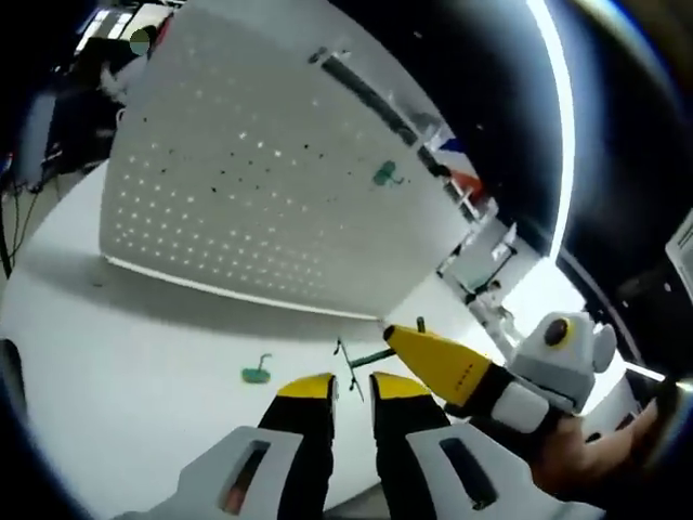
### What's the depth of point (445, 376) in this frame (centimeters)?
8.6 cm.

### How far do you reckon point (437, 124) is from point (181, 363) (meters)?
3.264 m.

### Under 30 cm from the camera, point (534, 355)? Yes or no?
Yes.

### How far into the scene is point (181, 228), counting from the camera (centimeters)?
25.4 cm.

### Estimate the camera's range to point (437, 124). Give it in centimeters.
243.9 cm.

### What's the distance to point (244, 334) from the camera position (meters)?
0.336 m.

